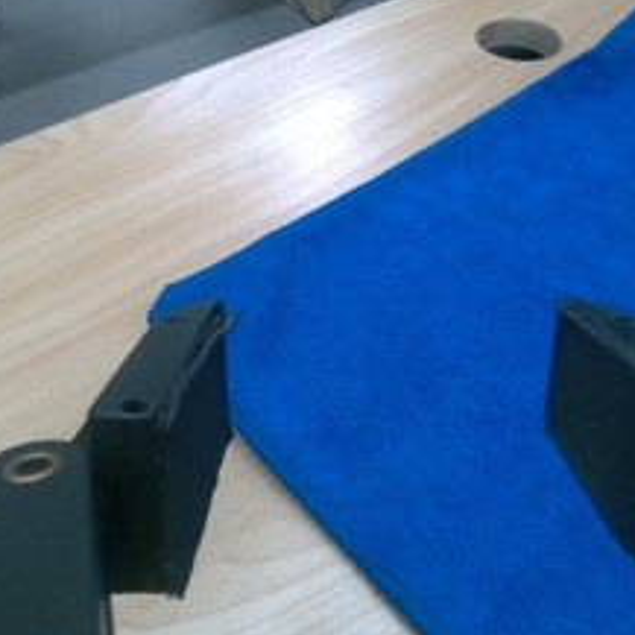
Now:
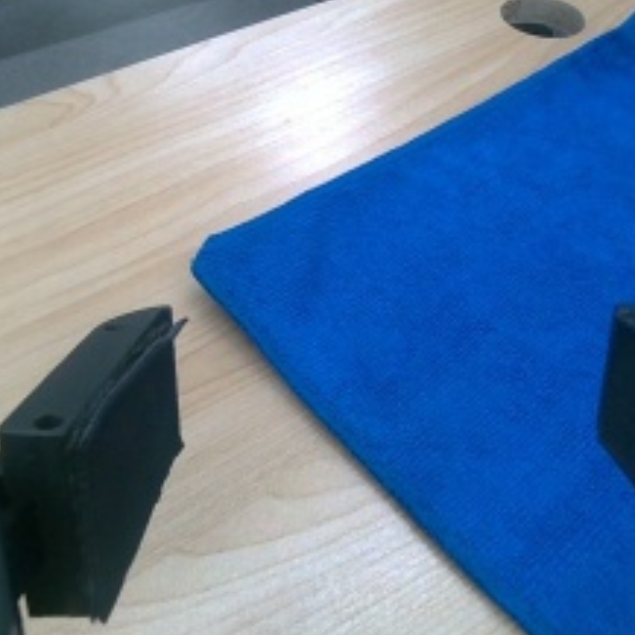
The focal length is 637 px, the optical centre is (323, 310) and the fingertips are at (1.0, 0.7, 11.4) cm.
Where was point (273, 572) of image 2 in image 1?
out of view
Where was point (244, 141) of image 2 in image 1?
[211, 182]
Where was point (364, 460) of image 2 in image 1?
[323, 521]
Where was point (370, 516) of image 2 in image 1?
[329, 580]
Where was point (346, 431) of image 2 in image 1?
[305, 489]
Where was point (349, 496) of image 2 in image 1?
[308, 558]
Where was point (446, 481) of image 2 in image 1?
[409, 540]
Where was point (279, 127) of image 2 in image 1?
[247, 165]
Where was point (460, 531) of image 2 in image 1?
[423, 595]
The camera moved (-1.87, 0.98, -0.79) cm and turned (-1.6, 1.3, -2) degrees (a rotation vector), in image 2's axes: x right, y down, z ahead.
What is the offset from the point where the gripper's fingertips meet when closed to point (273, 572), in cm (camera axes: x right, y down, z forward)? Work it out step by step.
Same point in image 1: out of view, so can't triangulate
Depth ≈ 17.6 cm
Right of the camera = (x - centre x) × depth / focal length = (273 - 323) × 17.6 / 637 = -1.4 cm
Down from the camera = (y - centre y) × depth / focal length = (572 - 310) × 17.6 / 637 = 7.2 cm
Offset = (right, down, depth) - fingertips = (-1.4, 7.2, 17.6) - (1.0, 0.7, 11.4) = (-2.4, 6.5, 6.2) cm
Would the fingertips close on that exact spot? no
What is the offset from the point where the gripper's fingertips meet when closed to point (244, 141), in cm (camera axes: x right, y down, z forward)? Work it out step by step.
Same point in image 1: (211, 182)
Lens distortion: small
Without the rotation = (211, 182) rotated by (1.6, -1.3, 2) degrees = (200, 159)
Disparity in x = 200 - 244 = -44 px
Pixels from centre = 200 - 323 = -123 px
Depth = (focal length × move right - pixels from centre × move ahead) / disparity = (637 × (-1.87) - (-123) × (-0.79)) / (-44) = (-1191.19 - 97.17) / (-44) = -1288.36 / (-44) = 29.3 cm
Right of the camera = (x - centre x) × depth / focal length = (244 - 323) × 29.3 / 637 = -3.6 cm
Down from the camera = (y - centre y) × depth / focal length = (141 - 310) × 29.3 / 637 = -7.8 cm
Offset = (right, down, depth) - fingertips = (-3.6, -7.8, 29.3) - (1.0, 0.7, 11.4) = (-4.6, -8.5, 17.9) cm
Would the fingertips close on that exact spot? no
